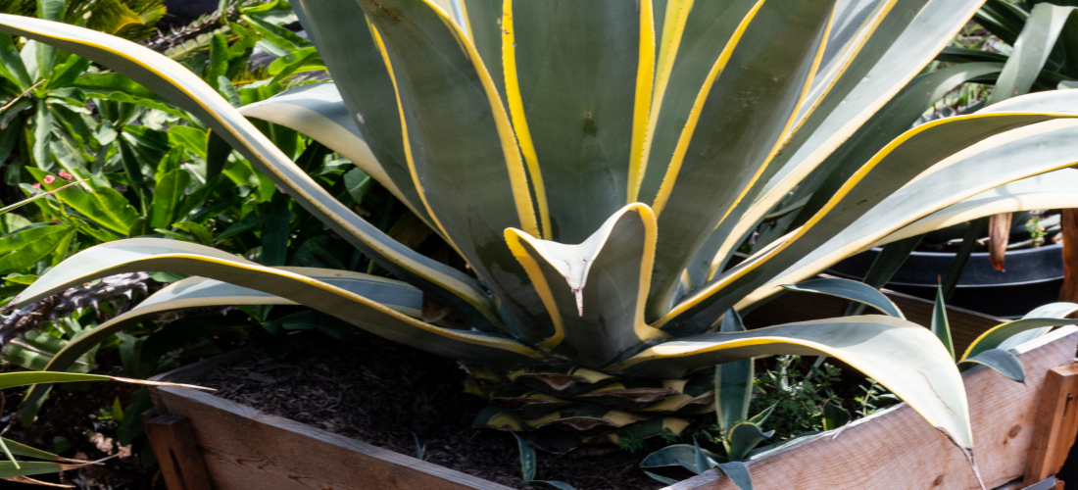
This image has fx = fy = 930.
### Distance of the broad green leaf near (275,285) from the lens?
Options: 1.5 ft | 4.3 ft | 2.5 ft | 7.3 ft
4.3 ft

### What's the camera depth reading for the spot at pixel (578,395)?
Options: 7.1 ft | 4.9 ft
4.9 ft

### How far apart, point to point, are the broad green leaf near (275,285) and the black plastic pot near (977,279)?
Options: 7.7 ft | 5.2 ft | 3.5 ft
5.2 ft

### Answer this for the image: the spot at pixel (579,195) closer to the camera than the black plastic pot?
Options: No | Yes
Yes

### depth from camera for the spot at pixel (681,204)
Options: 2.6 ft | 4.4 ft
4.4 ft

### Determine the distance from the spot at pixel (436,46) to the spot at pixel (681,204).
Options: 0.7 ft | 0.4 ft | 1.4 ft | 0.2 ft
1.4 ft

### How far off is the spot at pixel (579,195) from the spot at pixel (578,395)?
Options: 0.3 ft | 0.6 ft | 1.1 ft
1.1 ft

